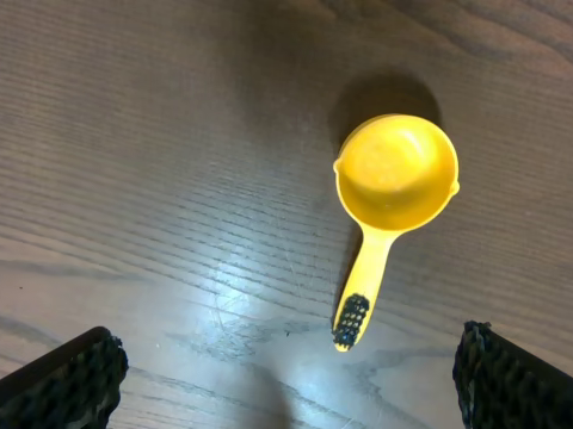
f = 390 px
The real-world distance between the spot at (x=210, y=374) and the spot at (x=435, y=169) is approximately 7.7 in.
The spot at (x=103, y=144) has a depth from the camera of 9.2 in.
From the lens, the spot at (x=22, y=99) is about 9.0 in away.
